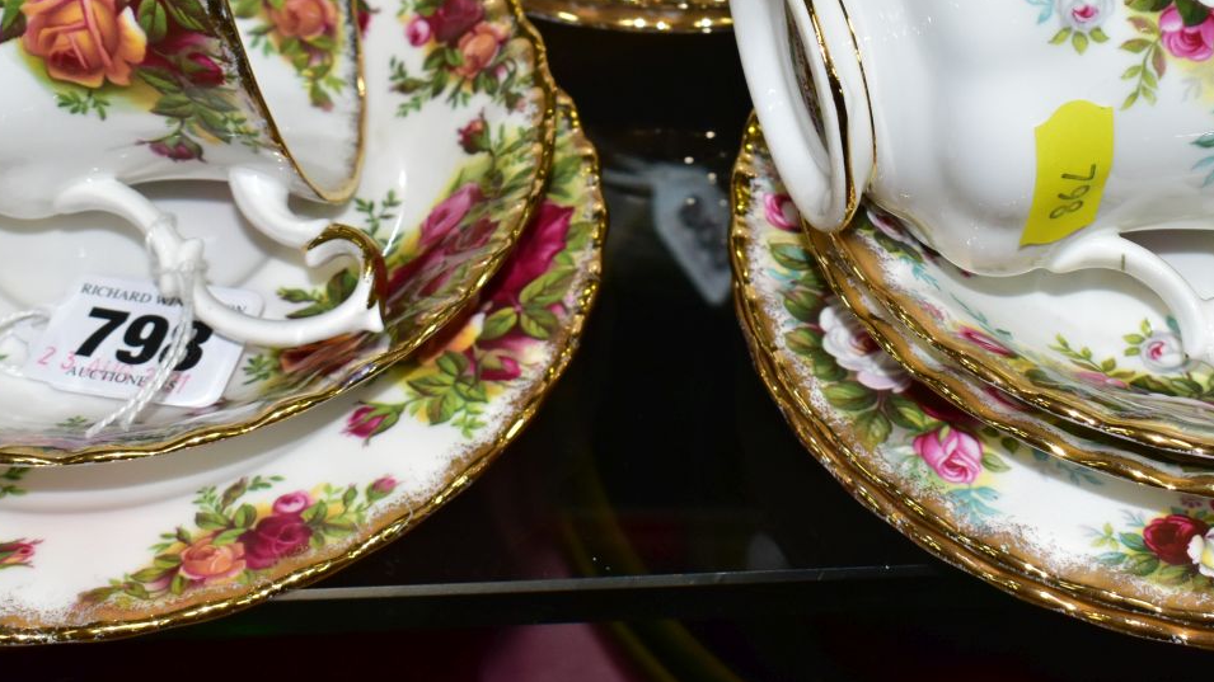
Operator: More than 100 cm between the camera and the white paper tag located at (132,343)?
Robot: No
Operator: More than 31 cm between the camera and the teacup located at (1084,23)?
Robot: Yes
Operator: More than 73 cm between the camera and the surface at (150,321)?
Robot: No
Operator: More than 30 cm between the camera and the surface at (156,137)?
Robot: Yes
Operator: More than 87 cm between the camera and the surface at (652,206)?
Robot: No
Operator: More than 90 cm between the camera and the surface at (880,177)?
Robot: No
